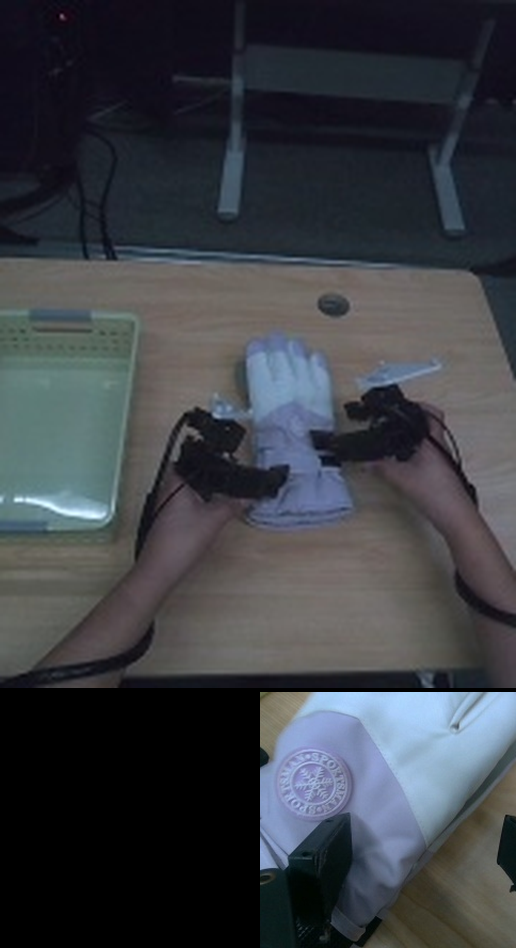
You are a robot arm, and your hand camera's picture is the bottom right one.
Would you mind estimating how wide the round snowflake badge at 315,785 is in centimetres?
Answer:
3.2 centimetres
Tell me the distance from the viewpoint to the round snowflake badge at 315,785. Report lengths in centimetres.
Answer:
10.9 centimetres
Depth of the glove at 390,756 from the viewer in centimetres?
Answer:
11.2 centimetres
